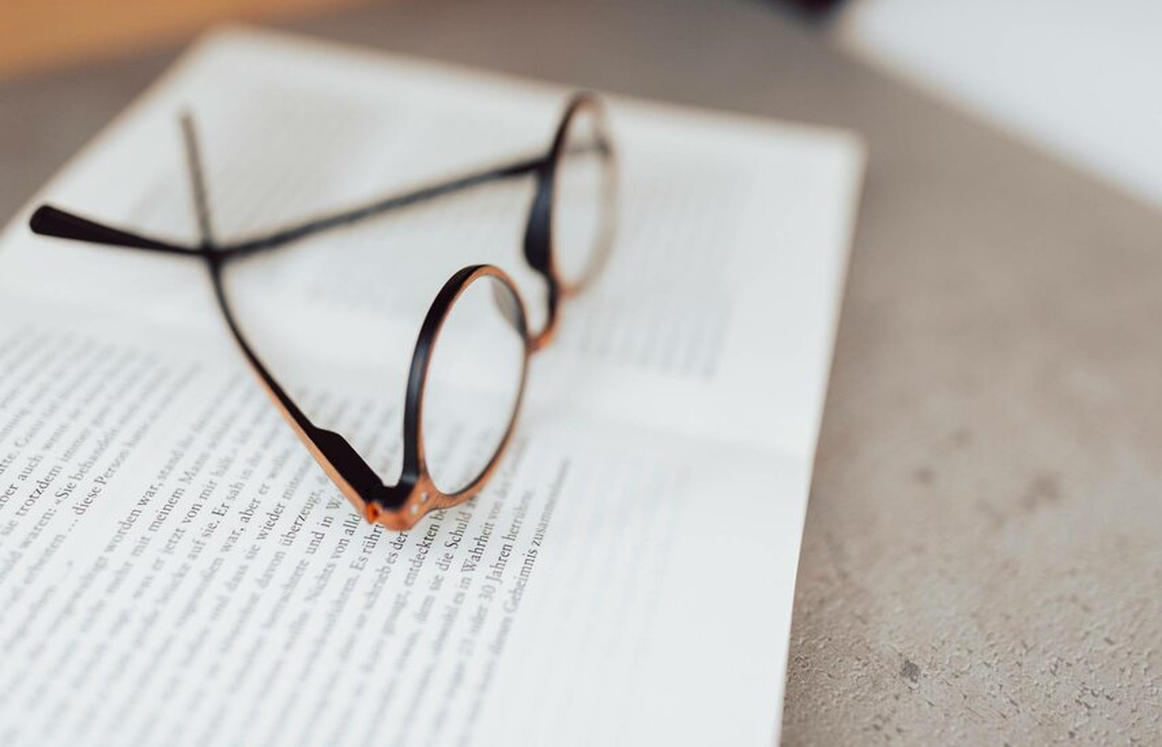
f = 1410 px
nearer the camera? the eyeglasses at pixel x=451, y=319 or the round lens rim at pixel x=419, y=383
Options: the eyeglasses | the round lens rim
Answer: the round lens rim
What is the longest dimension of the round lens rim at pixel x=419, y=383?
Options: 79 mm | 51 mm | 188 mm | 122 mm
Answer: 51 mm
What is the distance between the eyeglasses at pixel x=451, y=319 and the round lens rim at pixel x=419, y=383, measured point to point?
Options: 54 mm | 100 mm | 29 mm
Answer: 54 mm
